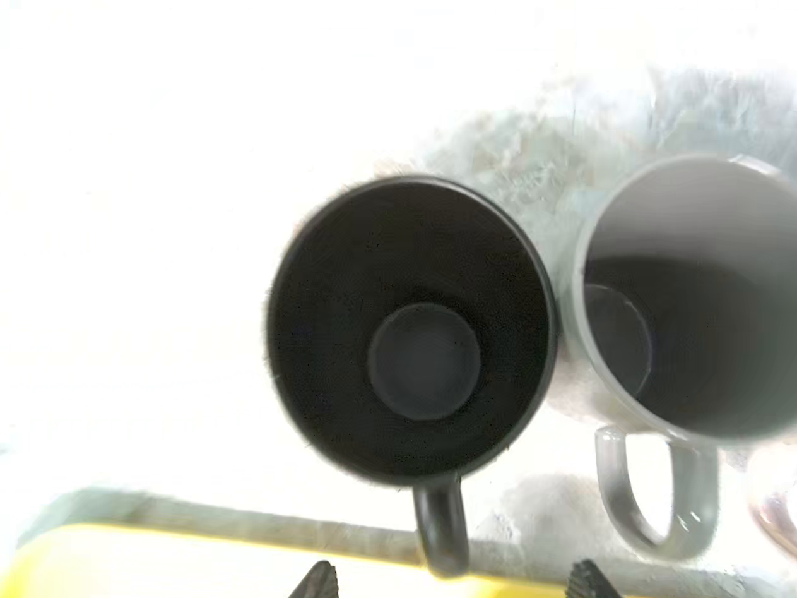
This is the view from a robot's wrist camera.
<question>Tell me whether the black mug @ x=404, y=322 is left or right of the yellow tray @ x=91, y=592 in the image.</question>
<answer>right</answer>
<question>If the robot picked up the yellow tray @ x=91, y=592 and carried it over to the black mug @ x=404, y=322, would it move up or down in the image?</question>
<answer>up</answer>
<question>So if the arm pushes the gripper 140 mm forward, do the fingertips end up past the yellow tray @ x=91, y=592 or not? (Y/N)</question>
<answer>Y</answer>
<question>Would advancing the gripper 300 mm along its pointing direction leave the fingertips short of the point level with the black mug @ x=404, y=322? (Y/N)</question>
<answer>N</answer>
